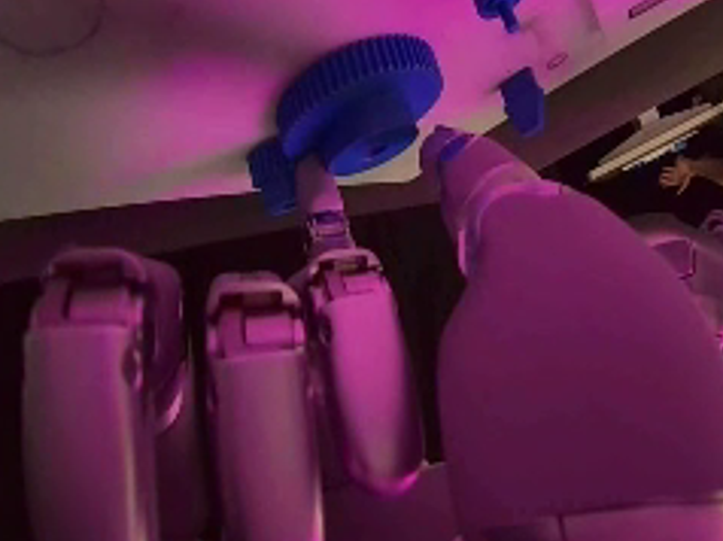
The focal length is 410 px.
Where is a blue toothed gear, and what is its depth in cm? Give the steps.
Location: (363, 104)
Edges: (280, 133), (441, 79)
Size in the image = √((441 - 280)² + (133 - 79)²) = 170 px
Physical size ≈ 5.9 cm
Distance from the camera = focal length · physical size / size in the image = 410 · 5.9 / 170 = 14.2 cm
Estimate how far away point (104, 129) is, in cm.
10.3
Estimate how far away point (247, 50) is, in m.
0.107
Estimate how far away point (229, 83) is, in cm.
11.7
